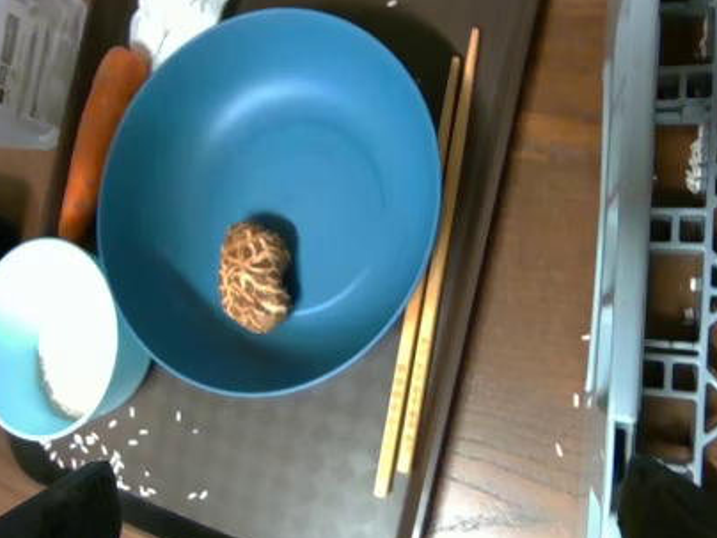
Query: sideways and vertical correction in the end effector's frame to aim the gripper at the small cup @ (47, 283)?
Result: Left 211 millimetres, down 73 millimetres.
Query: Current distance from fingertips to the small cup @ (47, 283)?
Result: 345 millimetres.
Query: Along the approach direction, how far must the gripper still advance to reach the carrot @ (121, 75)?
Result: 317 millimetres.
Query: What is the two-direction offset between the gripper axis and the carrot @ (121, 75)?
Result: Left 163 millimetres, up 48 millimetres.
